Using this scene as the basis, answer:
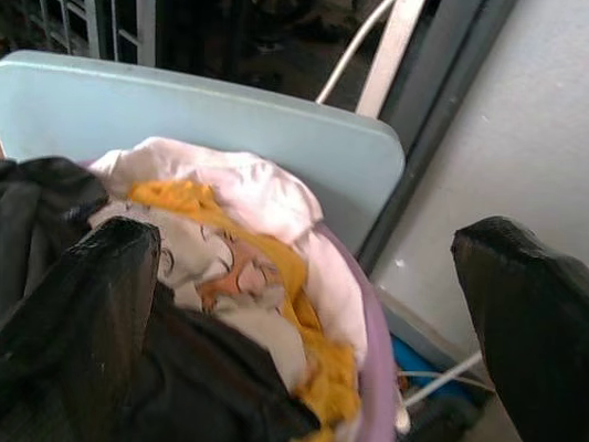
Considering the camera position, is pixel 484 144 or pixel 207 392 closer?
pixel 207 392

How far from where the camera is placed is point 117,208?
29.8 cm

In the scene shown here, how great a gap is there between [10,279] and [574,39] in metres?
0.680

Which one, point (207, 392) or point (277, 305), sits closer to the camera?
point (207, 392)

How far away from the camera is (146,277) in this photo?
0.095 m

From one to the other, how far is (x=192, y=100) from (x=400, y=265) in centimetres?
64.0

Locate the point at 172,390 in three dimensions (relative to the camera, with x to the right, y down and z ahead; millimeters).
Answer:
(-57, 80, 210)

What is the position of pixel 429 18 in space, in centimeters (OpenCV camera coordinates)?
(22.7, -34.2, 75.0)

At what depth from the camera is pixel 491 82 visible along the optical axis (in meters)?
0.670

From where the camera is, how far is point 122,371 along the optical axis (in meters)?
0.081

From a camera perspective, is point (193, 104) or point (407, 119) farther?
point (407, 119)

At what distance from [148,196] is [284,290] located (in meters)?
0.128

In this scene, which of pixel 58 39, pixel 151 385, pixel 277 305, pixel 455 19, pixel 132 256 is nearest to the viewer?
pixel 132 256

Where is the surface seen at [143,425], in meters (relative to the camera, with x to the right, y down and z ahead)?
(-0.067, 0.091, 0.198)

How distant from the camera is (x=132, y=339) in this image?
8.7 centimetres

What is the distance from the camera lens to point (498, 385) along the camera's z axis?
9.2cm

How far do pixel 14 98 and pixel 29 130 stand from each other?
1.12 inches

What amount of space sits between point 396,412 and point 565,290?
0.246 meters

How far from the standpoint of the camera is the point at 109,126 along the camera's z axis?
1.217 ft

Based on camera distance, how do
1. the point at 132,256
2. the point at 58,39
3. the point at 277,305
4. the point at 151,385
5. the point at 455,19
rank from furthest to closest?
the point at 58,39, the point at 455,19, the point at 277,305, the point at 151,385, the point at 132,256

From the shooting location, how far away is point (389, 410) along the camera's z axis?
28.9 centimetres

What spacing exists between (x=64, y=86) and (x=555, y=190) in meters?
0.669

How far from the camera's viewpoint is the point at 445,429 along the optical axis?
878 mm
